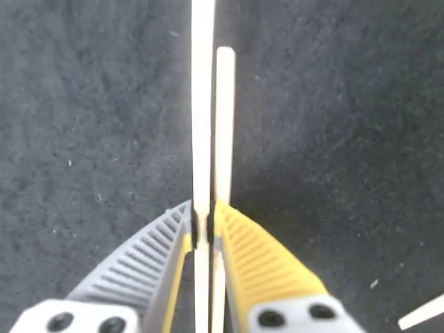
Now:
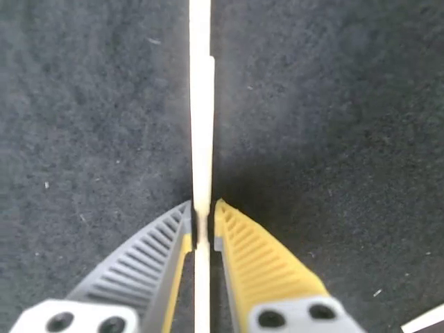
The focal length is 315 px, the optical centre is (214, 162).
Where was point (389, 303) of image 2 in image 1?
[387, 294]
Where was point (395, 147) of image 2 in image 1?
[387, 136]
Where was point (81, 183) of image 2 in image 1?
[101, 162]
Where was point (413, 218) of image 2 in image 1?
[406, 206]
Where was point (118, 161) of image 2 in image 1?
[135, 143]
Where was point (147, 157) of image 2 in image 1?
[162, 139]
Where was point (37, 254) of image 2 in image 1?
[54, 231]
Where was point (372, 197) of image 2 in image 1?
[367, 184]
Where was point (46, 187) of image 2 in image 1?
[69, 165]
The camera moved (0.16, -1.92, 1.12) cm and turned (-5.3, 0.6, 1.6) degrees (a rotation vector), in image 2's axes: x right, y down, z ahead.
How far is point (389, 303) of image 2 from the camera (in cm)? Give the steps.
In image 1: (387, 294)
Lens distortion: small
With the camera's turn undone = (387, 294) rotated by (5.3, -0.6, -1.6) degrees = (380, 256)
Disparity in y = 256 - 303 = -47 px
Pixels from centre = 256 - 162 = 94 px
Depth = (focal length · move down - pixels from centre · move ahead) / disparity = (315 · (-1.92) - 94 · 1.12) / (-47) = (-604.8 - 105.28) / (-47) = -710.08 / (-47) = 15.1 cm
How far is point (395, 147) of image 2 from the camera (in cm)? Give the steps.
In image 1: (387, 136)
Lens distortion: small
With the camera's turn undone = (387, 136) rotated by (5.3, -0.6, -1.6) degrees = (384, 102)
Disparity in y = 102 - 147 = -45 px
Pixels from centre = 102 - 162 = -60 px
Depth = (focal length · move down - pixels from centre · move ahead) / disparity = (315 · (-1.92) - (-60) · 1.12) / (-45) = (-604.8 - (-67.2)) / (-45) = -537.6 / (-45) = 11.9 cm
